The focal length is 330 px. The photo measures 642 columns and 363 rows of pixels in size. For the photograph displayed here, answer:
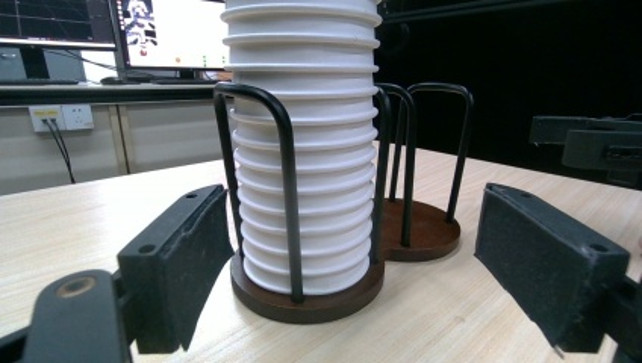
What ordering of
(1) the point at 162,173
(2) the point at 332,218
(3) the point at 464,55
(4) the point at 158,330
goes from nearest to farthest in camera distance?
(4) the point at 158,330
(2) the point at 332,218
(1) the point at 162,173
(3) the point at 464,55

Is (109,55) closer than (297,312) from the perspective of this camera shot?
No

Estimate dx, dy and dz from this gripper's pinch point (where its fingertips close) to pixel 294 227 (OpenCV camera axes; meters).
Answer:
(-0.023, 0.016, 0.055)

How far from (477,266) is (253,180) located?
0.18m

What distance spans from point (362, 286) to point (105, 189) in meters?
0.35

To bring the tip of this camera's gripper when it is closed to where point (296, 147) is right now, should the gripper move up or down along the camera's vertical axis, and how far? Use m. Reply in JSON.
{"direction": "up", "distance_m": 0.025}

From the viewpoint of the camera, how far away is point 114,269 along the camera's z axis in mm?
235

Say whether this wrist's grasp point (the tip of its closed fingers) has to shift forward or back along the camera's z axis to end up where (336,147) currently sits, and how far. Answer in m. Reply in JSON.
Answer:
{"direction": "forward", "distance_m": 0.055}

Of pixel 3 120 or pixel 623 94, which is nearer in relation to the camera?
pixel 623 94

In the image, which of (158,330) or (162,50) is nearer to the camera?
(158,330)

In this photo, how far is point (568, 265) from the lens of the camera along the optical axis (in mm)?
66

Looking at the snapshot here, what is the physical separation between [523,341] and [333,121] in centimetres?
15.8

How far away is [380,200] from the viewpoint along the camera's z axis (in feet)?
0.71

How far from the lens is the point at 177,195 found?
1.243 feet

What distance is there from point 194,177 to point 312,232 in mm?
315

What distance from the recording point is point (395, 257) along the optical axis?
9.90 inches

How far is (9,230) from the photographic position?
289 millimetres

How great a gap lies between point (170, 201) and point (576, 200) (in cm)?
46.1

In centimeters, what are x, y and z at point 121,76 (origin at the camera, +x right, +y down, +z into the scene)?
(-97.6, -51.7, 159.7)

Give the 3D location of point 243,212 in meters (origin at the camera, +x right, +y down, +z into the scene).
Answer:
(-0.047, 0.019, 0.198)

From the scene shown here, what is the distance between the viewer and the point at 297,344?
0.17 metres

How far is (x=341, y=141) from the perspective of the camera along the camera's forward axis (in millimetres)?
169

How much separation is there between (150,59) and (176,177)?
1.46 metres

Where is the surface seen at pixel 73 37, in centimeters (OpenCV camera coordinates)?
(-109.8, -64.2, 144.4)

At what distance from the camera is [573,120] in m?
0.27

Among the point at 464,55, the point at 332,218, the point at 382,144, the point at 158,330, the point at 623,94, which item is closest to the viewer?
the point at 158,330

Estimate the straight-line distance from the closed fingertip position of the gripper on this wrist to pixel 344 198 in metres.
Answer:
0.07
